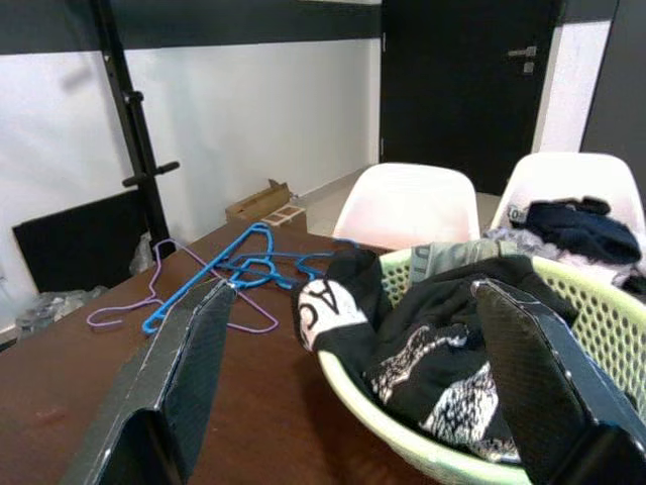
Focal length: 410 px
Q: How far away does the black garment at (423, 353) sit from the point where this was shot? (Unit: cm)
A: 34.9
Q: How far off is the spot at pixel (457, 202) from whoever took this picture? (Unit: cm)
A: 82.8
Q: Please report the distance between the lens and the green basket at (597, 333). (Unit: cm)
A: 41.0
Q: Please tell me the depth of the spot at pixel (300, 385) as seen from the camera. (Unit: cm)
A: 45.1
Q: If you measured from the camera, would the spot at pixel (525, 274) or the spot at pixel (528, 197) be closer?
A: spot at pixel (525, 274)
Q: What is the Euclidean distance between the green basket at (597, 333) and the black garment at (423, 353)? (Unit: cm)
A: 19.9
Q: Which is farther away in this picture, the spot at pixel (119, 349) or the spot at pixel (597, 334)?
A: spot at pixel (119, 349)
